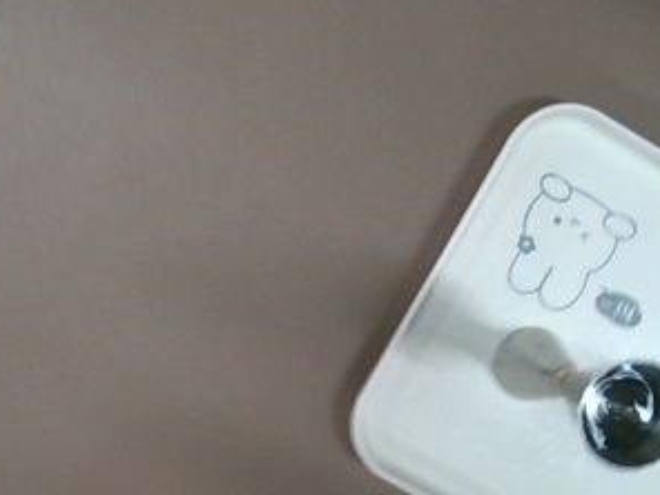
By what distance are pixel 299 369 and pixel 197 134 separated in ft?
0.44

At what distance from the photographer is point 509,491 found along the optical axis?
18.99 inches

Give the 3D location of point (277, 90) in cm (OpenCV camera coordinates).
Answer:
(-2.8, -8.0, 45.4)

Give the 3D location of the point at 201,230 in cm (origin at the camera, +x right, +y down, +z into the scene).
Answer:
(-6.8, -0.9, 45.1)

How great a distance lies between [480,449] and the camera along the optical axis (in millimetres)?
479

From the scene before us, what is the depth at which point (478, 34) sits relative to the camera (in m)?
0.47

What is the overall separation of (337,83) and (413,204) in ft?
0.24

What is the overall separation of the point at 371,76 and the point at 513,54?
7.6 centimetres

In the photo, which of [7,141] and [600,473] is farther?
[600,473]

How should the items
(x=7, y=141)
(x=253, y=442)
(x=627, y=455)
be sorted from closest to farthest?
1. (x=627, y=455)
2. (x=7, y=141)
3. (x=253, y=442)

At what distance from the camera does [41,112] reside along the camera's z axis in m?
0.43

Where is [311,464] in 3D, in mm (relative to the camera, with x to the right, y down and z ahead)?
(-11, 119, 467)

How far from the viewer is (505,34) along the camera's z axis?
18.61 inches

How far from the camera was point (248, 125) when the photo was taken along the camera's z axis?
453 millimetres

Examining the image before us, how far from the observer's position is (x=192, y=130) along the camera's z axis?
0.45 m

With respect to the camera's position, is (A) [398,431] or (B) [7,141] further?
(A) [398,431]

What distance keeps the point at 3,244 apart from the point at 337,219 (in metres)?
0.17

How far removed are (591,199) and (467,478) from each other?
16.4cm

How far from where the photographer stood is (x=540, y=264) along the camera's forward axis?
1.571 feet

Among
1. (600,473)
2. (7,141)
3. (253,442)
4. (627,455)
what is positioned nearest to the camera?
(627,455)

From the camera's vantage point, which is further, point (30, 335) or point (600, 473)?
point (600, 473)

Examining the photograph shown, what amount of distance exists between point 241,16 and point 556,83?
0.17 m

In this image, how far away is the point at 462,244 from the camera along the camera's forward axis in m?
0.47
